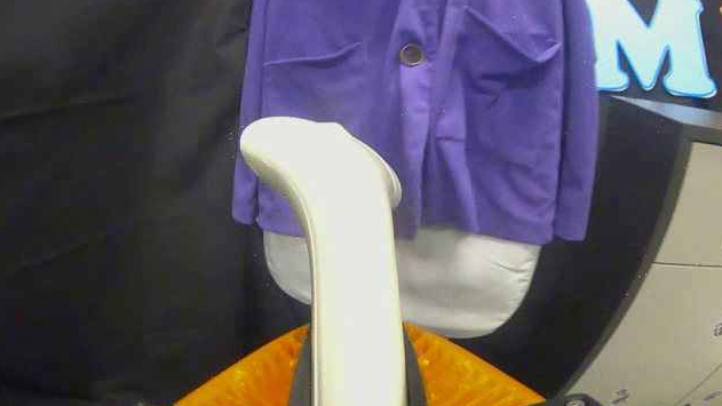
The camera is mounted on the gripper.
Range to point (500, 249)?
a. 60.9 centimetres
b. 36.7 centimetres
b.

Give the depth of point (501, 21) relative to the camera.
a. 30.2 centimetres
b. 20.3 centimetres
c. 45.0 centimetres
a.

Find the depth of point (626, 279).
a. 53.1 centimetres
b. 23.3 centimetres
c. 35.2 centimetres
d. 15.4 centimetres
c.

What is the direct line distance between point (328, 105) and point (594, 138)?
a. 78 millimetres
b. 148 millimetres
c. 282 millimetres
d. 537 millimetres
c.

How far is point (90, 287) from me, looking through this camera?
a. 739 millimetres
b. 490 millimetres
a.

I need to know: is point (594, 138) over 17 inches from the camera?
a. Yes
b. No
b.

